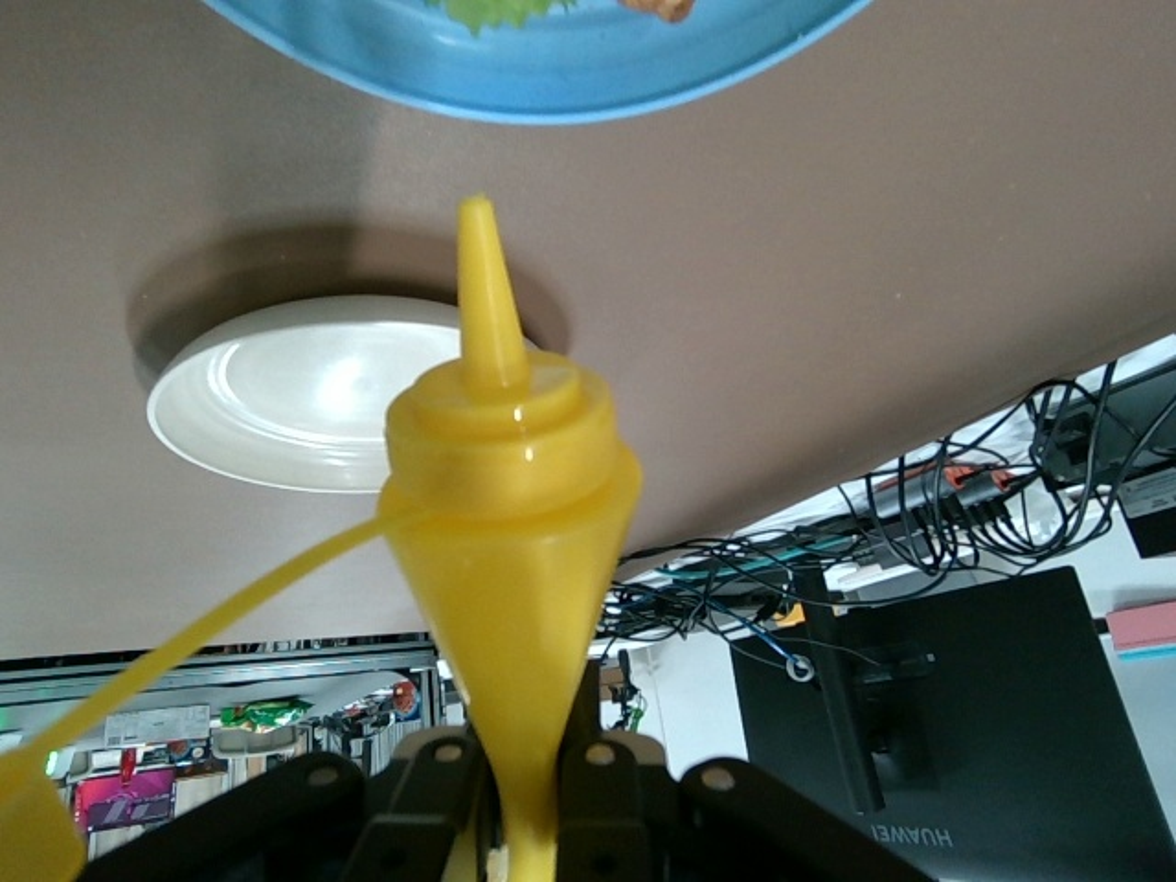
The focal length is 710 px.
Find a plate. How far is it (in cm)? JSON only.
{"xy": [590, 63], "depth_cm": 18.9}
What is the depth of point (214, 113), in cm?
20.8
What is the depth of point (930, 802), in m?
0.79
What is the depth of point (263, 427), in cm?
38.5
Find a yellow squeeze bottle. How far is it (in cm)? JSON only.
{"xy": [508, 500], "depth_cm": 10.5}
